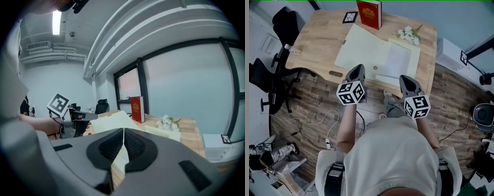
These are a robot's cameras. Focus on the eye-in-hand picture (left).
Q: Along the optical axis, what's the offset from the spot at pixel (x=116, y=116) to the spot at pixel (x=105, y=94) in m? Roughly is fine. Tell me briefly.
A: Approximately 1.25 m.
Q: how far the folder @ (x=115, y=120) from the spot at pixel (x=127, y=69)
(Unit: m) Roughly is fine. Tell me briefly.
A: Roughly 1.25 m.
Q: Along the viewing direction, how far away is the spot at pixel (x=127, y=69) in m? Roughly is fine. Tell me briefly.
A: 1.31 m, roughly.
